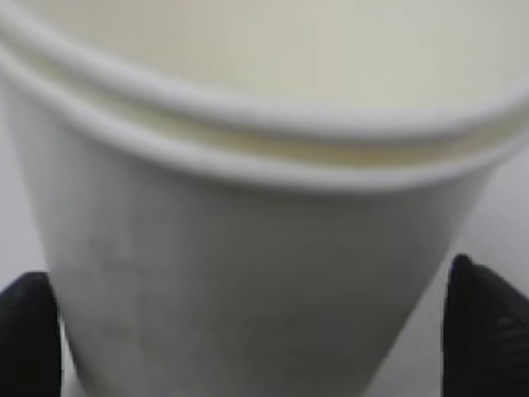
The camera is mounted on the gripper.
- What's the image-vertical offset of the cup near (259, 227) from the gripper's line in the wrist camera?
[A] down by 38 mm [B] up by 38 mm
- [B]
